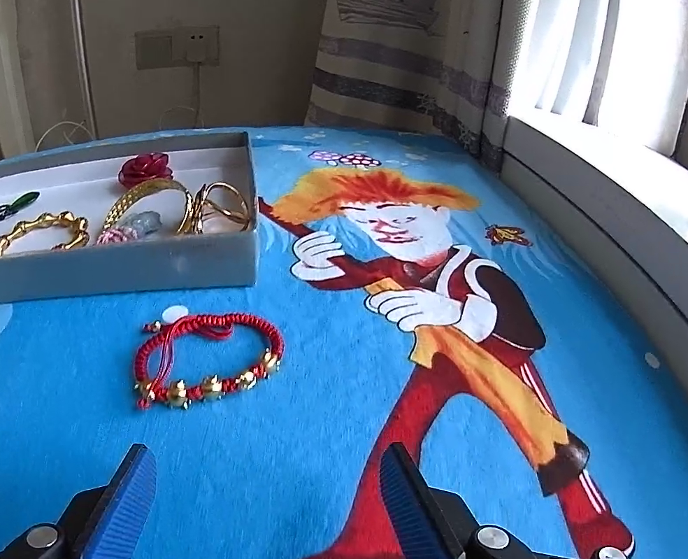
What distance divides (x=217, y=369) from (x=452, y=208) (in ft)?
0.76

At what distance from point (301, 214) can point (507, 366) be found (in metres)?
0.17

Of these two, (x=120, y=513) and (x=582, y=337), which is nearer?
(x=120, y=513)

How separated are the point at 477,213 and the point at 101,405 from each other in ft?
0.97

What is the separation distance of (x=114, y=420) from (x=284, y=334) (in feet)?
0.28

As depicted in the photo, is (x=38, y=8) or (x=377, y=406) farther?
(x=38, y=8)

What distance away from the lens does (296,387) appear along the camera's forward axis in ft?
0.56

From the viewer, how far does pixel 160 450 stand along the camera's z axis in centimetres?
13.8

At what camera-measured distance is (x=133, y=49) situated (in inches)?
29.44

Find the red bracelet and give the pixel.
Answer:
(210,360)

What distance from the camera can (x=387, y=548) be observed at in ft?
0.40

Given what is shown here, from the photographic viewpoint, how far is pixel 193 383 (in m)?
0.17

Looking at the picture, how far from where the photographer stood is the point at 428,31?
1.841 feet

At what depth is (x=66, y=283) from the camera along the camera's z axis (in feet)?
0.63

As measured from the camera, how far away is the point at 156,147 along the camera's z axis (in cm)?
32.4

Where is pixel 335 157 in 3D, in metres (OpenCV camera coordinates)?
(-0.005, -0.115, 0.395)

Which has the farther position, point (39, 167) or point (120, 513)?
point (39, 167)

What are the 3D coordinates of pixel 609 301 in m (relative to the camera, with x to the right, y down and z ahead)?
(0.191, 0.008, 0.266)
